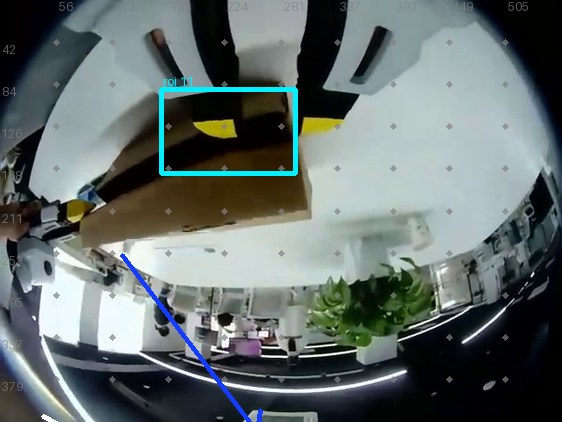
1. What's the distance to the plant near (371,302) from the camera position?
That's 14.8 in.
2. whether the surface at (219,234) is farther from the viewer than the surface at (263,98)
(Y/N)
Y.
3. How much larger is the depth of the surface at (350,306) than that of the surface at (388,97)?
That's about 9.4 in.
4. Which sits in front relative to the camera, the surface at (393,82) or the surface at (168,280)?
It's the surface at (393,82).
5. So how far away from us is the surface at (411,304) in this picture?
Its depth is about 12.2 in.
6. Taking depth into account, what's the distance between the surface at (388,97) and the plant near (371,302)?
Best guess: 16.8 in.
